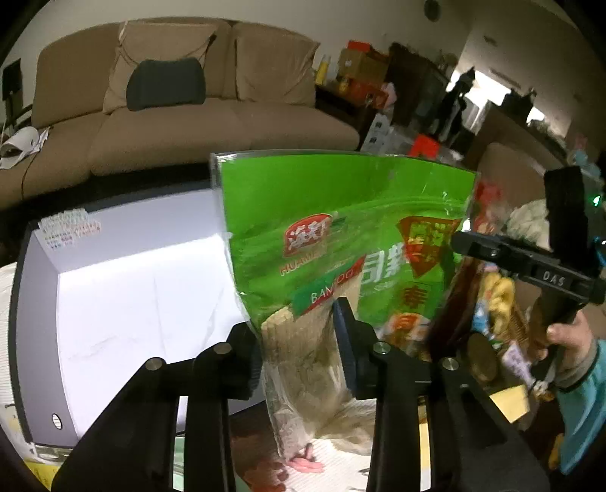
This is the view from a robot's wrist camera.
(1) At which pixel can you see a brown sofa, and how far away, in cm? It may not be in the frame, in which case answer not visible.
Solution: [182, 114], 76.2 cm
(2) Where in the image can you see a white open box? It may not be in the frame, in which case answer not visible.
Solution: [125, 303]
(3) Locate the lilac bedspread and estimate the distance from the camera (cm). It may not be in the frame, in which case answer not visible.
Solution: not visible
